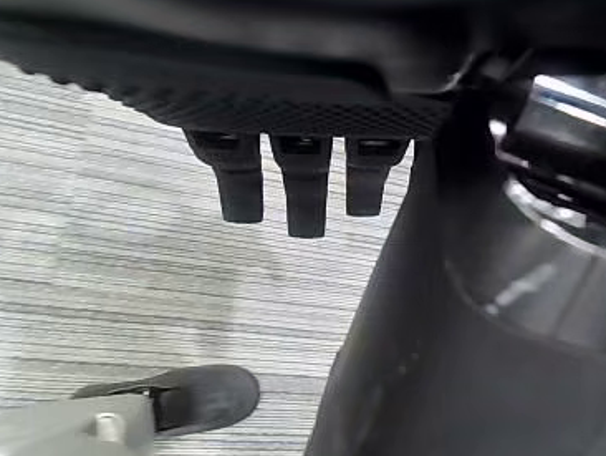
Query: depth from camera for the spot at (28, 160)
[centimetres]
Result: 60.0 cm
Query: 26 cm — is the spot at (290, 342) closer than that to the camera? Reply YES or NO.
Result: NO
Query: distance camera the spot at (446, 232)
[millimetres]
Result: 74 mm
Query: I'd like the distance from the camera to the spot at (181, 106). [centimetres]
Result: 8.4 cm
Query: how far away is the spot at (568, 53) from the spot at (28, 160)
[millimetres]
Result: 637 mm
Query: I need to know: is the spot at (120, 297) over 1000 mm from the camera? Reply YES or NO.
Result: NO
